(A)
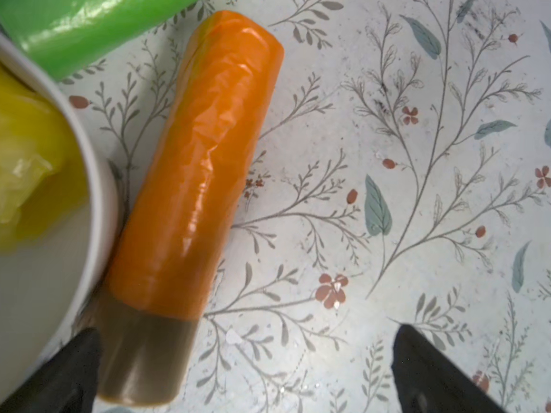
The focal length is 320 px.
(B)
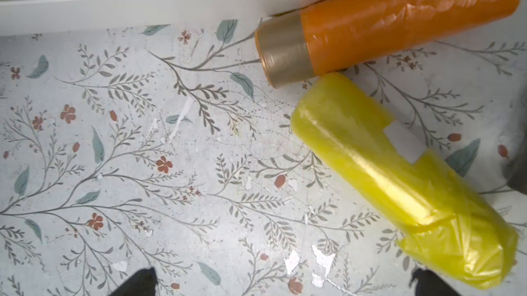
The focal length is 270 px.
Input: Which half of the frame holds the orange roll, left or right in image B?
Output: right
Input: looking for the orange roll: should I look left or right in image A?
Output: left
